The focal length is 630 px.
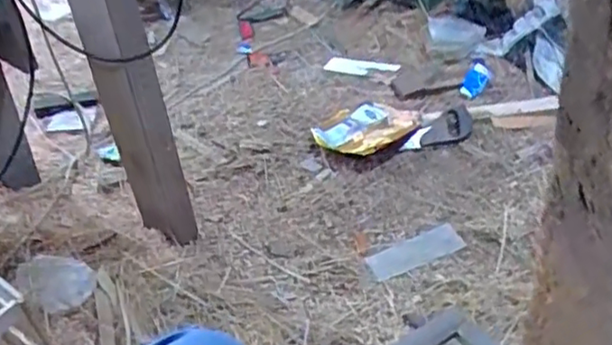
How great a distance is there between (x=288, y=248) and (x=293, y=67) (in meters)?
0.834

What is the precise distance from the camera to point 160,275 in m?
1.216

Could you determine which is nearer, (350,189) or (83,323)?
(83,323)

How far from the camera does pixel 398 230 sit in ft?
4.570

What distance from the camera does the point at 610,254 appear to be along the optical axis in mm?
520

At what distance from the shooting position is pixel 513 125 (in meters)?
1.681

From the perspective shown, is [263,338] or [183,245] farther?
[183,245]

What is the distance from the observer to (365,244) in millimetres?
1368

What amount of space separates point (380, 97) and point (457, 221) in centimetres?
53.4

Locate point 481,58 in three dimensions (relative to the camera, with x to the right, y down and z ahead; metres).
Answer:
(0.538, -0.350, 1.928)

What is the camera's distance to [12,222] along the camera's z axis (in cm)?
132.7

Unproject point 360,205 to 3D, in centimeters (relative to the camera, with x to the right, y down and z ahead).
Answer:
(12.8, 7.7, 147.3)

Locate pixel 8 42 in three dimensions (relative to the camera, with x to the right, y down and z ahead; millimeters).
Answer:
(-542, -236, 1148)

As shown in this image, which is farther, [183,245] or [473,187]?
[473,187]

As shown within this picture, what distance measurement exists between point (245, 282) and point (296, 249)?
5.71 inches

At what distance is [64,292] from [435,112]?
3.501 ft

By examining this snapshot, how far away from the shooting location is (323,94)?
6.223ft

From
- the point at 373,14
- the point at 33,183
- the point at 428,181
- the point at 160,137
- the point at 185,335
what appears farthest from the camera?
the point at 373,14

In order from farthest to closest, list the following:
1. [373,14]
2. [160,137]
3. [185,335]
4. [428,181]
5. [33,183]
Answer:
[373,14], [428,181], [33,183], [160,137], [185,335]

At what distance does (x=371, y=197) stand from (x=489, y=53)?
0.736m

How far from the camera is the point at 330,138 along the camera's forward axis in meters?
1.628

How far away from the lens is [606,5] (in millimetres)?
417

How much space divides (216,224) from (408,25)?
3.889 ft
